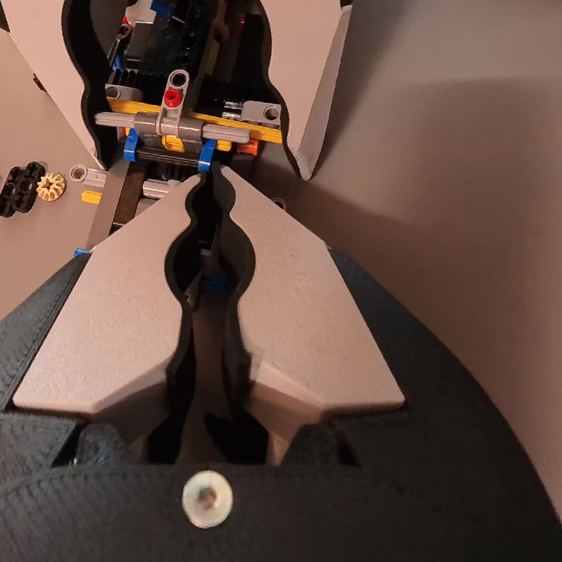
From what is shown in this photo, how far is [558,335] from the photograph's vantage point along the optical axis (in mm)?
145

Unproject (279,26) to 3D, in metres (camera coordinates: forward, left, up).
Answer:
(0.099, 0.001, 0.067)

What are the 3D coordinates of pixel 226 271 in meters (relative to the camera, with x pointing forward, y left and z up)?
(0.147, 0.021, 0.005)

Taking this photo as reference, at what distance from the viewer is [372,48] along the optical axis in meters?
0.160

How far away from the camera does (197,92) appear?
13.8cm

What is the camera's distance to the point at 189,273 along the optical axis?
0.105 metres

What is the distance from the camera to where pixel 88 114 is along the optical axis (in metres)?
0.120

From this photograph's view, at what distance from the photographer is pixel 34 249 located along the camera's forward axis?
156 mm

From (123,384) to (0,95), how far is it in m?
0.184

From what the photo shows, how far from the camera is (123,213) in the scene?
14.5 centimetres

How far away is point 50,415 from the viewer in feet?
0.201
